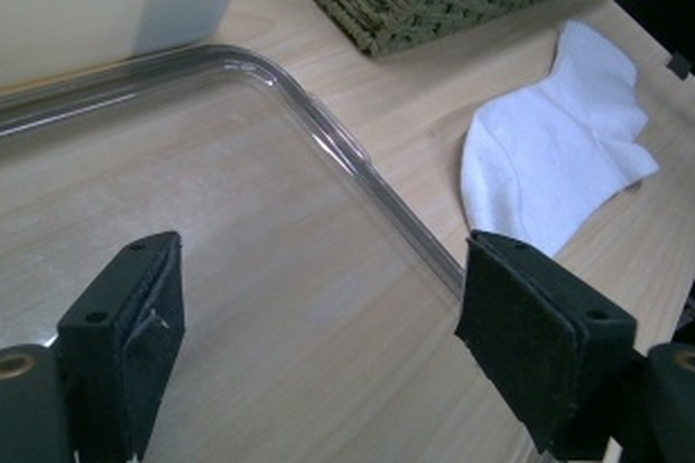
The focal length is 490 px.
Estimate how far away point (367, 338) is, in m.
0.165
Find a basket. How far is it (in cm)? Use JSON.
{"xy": [396, 3], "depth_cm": 22.5}
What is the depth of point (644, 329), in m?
0.233
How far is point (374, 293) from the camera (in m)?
0.175
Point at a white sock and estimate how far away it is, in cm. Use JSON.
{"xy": [552, 156], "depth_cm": 27.1}
